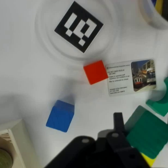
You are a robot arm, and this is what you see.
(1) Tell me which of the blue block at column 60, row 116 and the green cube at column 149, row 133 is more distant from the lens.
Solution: The blue block
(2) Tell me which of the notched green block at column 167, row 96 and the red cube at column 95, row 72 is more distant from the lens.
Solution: The notched green block
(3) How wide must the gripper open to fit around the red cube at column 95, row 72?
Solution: 3.1 cm
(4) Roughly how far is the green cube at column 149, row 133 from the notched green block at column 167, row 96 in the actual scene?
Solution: 20.8 cm
